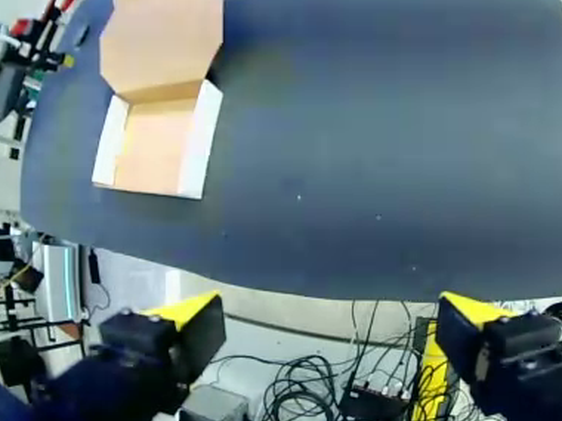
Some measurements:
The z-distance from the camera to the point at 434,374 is 857 mm.
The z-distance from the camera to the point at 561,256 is 221 mm.
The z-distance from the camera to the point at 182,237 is 390 mm.
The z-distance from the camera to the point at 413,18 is 298 mm.
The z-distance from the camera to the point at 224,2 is 413 mm.
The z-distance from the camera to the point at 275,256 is 339 mm.
